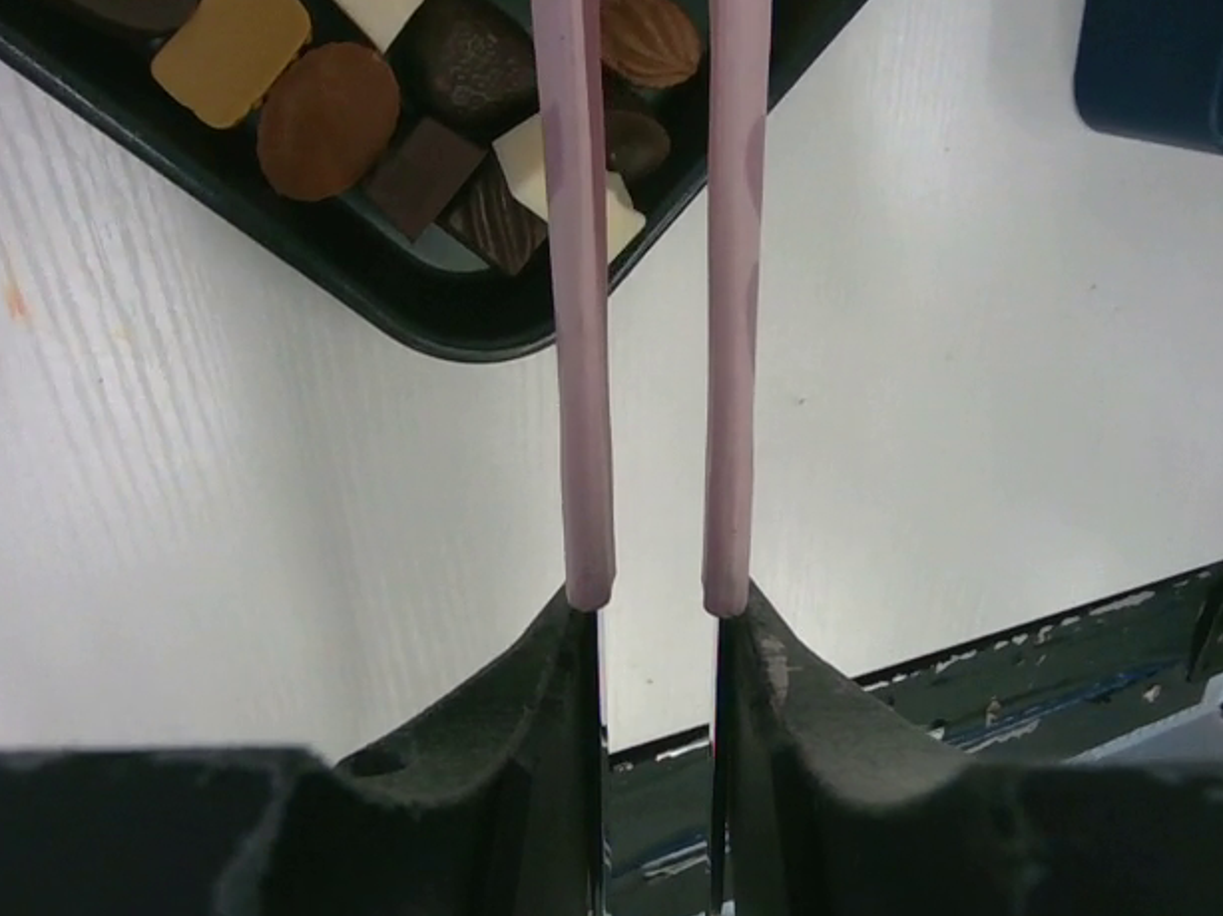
What distance is there between the black tray at pixel (473, 317) and the chocolate at pixel (425, 168)? Answer in centimetres. Round it. Digits only.
4

Estimate the distance from the camera to the black tray at pixel (473, 317). Answer in centimetres. Round it. Digits only.
22

